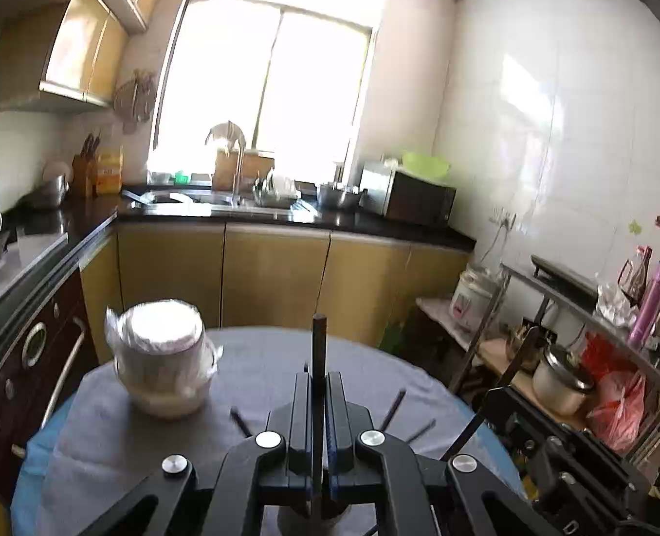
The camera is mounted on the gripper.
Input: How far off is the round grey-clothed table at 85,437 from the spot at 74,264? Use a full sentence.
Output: The Euclidean distance from the spot at 74,264 to the round grey-clothed table at 85,437 measures 45.5 cm.
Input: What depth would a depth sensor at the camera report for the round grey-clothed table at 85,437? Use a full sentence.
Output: The camera depth at the round grey-clothed table at 85,437 is 29.3 cm.
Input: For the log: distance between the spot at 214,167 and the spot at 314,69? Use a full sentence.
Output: The estimated distance from the spot at 314,69 to the spot at 214,167 is 82.0 cm.
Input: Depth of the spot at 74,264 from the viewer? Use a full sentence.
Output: The camera sees the spot at 74,264 at a depth of 54.6 cm.
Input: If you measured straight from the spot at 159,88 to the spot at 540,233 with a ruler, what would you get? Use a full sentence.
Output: Measured in 3D, the distance from the spot at 159,88 to the spot at 540,233 is 199.7 cm.
